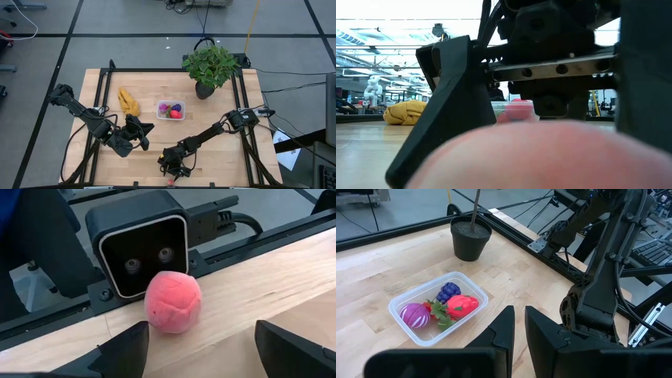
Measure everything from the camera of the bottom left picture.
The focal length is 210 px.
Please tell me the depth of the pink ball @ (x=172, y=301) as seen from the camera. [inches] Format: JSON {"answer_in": 4.0}
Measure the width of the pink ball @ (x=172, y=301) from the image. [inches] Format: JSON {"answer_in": 1.1}
